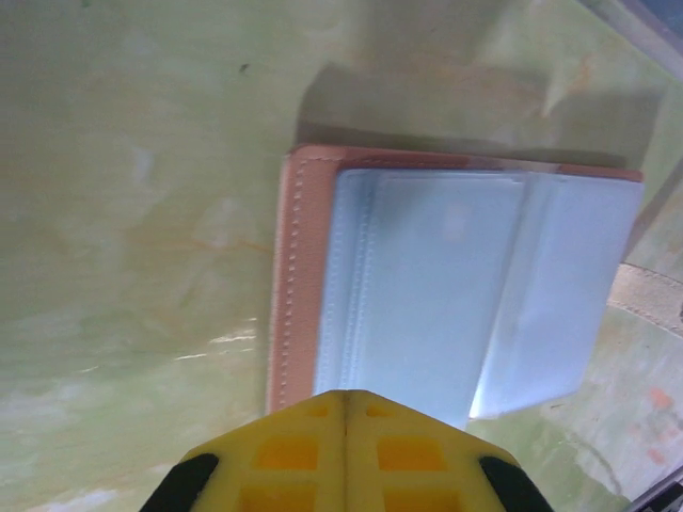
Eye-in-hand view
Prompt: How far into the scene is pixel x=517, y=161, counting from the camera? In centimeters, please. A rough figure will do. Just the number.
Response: 14

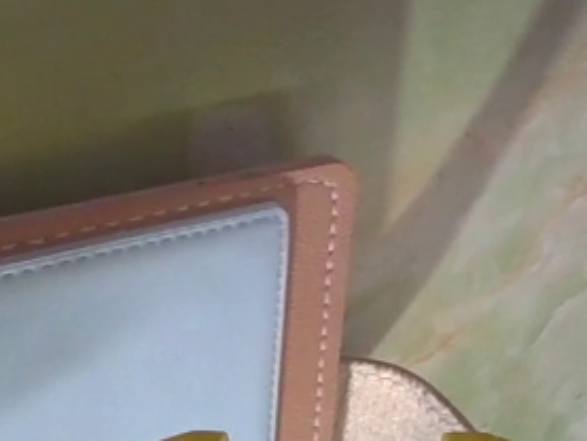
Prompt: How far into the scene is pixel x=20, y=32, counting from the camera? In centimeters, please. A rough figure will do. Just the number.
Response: 9

